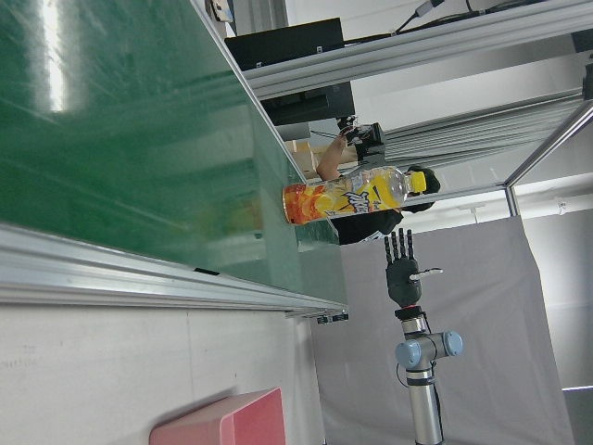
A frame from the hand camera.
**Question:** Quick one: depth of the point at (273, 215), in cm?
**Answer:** 58.6 cm.

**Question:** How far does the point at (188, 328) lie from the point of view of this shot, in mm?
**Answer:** 724 mm.

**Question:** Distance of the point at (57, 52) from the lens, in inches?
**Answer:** 7.4 in.

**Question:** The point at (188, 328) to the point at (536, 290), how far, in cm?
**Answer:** 148.8 cm.

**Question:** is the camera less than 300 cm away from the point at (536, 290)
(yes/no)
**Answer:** Yes.

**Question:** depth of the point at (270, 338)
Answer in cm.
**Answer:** 119.3 cm.

